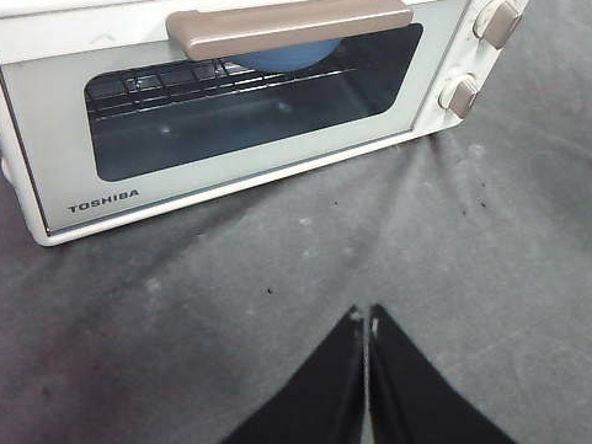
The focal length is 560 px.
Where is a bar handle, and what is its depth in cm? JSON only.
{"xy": [206, 35], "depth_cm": 26.6}
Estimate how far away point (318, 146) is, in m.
0.45
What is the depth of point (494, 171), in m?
0.55
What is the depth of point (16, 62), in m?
0.25
